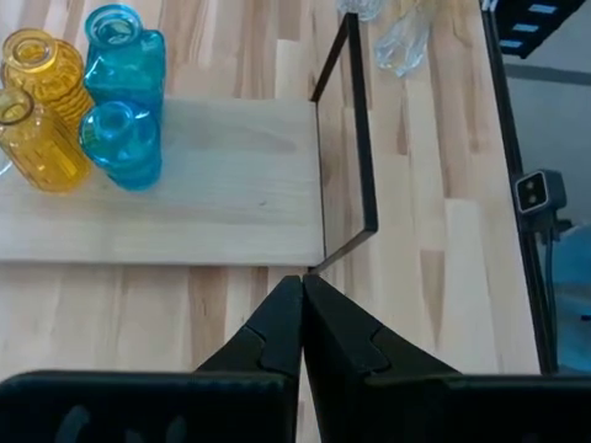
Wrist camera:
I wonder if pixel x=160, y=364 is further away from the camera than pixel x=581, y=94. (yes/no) no
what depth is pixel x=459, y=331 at 46.9 cm
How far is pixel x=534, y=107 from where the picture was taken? 178.4 cm
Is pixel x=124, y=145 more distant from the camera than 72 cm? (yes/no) no
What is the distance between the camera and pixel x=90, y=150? 33.0 cm
